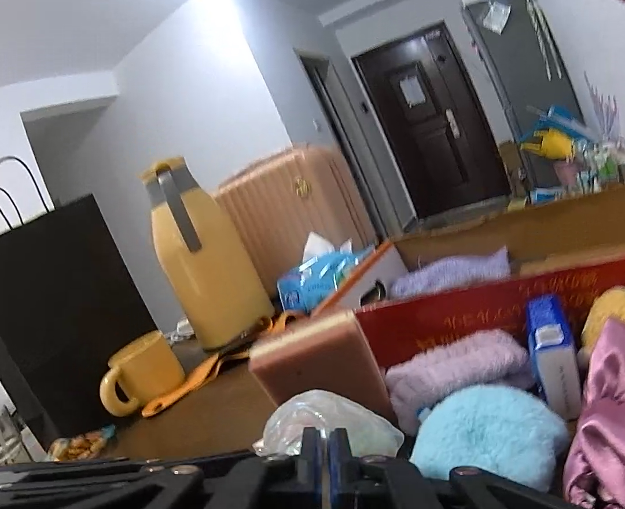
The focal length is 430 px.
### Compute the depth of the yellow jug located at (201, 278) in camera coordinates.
It's about 0.650 m away.

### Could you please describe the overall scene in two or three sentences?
This is a tilted view of an indoor room with pale walls and a dark door in the background. In front is a brown surface crowded with household items, including a yellow jug and mug, a pack of tissues, an open box and several soft, fluffy items. A ribbed pink suitcase stands behind them, and dark gripper parts are visible along the bottom edge.

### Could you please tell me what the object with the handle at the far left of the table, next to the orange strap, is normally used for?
It is normally used for drinking beverages such as tea or coffee.

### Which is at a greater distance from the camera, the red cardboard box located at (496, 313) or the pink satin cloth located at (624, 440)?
The red cardboard box is further.

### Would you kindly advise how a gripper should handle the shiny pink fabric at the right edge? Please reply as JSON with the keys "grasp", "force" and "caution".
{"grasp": "pinch a raised fold of the fabric", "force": "gentle but secure", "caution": "the smooth material may slip, so lift it slowly and avoid snagging it"}

